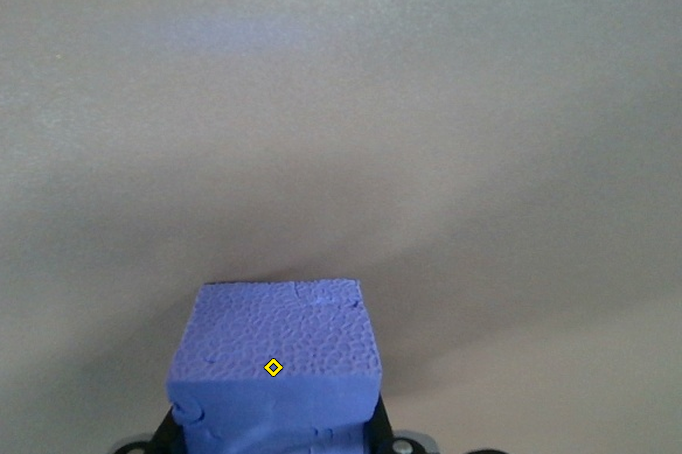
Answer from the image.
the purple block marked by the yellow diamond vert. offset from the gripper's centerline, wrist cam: up 2.9 centimetres
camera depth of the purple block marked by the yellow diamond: 12.6 centimetres
